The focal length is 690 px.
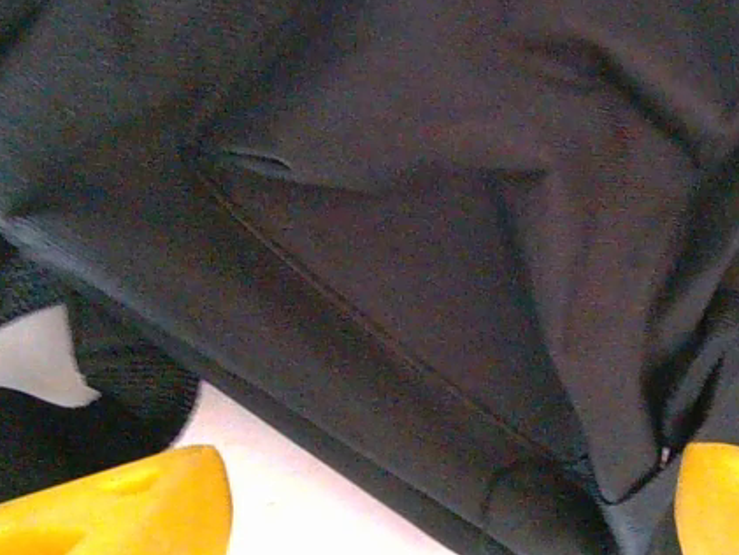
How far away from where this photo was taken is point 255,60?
0.466ft

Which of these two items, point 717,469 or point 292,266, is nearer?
point 717,469

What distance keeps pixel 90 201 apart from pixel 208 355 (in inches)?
1.55

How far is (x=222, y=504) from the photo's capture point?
98mm

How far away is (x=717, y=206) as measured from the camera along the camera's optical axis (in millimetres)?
177

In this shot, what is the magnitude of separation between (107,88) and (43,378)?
0.082 metres

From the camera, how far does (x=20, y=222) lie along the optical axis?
0.129 m

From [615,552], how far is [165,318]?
0.474 feet

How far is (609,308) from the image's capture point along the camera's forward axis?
0.569 feet

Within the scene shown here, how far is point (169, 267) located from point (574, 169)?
0.318 feet

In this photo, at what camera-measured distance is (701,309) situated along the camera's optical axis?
7.29 inches

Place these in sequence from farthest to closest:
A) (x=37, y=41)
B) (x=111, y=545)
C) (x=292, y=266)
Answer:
(x=292, y=266)
(x=37, y=41)
(x=111, y=545)

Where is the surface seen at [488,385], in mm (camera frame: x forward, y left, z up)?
(176, -30, -27)

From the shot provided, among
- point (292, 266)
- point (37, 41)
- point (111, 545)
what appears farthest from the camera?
point (292, 266)

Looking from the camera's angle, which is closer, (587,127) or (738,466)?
(738,466)

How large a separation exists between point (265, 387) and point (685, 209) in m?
0.118

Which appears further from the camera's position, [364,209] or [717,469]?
[364,209]

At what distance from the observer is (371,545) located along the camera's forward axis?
0.219 metres

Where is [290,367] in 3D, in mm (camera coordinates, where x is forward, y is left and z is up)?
(153, 17, -19)

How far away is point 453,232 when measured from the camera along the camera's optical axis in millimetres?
167

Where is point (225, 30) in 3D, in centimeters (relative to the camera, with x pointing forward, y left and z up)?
(13.5, 2.8, 4.9)

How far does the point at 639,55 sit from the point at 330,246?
9.2 cm

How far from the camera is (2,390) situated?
0.155 metres
